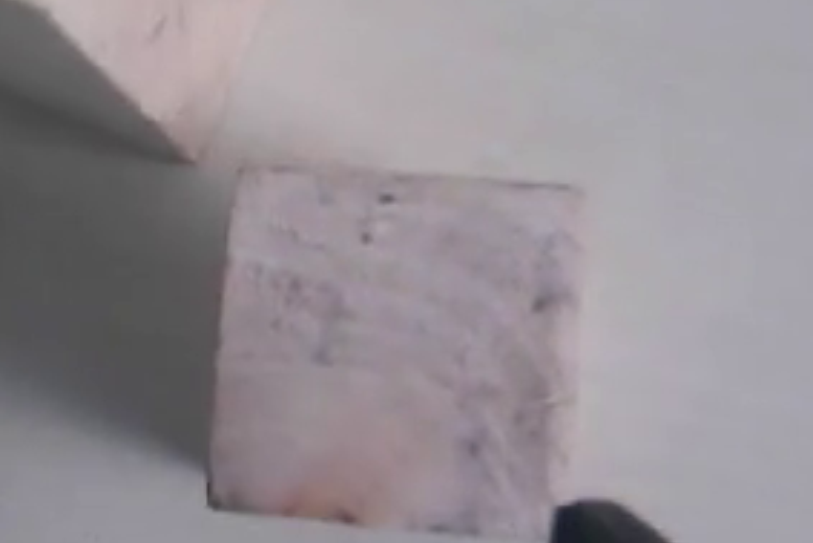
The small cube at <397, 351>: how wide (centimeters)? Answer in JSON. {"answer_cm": 3.8}
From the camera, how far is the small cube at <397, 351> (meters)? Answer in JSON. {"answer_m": 0.155}
